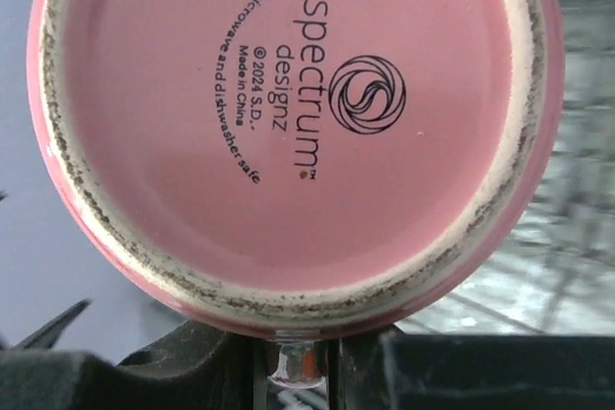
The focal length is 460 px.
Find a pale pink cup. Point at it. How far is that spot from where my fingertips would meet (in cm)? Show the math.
Where the fingertips would meet: at (310, 265), depth ≈ 14.9 cm
Pale pink cup: at (296, 129), depth ≈ 7.5 cm
Ahead = object depth − fingertip depth = 7.5 − 14.9 = -7.4 cm
Right of the fingertips ≈ -0.1 cm
Down from the fingertips ≈ -3.0 cm
Distance = √(ahead² + right² + down²) = √((-7.4)² + (-0.1)² + (-3.0)²) = 8.0 cm
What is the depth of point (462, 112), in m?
0.074
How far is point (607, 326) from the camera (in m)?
0.278
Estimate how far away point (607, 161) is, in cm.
26.0
